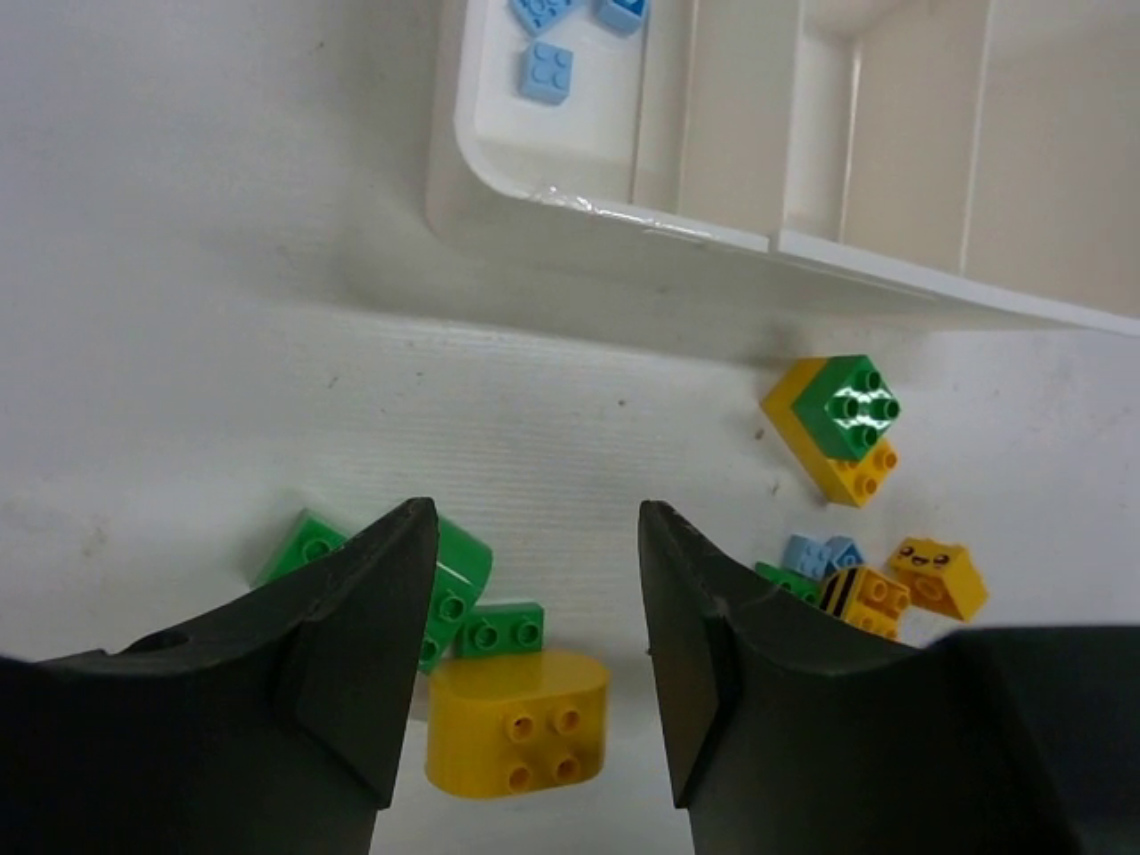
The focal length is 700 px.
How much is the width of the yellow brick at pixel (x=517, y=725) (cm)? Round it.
6 cm

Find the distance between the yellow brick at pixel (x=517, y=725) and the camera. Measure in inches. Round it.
8 in

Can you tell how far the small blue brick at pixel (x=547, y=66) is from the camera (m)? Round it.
0.25 m

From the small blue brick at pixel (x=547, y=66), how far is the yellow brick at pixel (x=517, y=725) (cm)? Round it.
22 cm

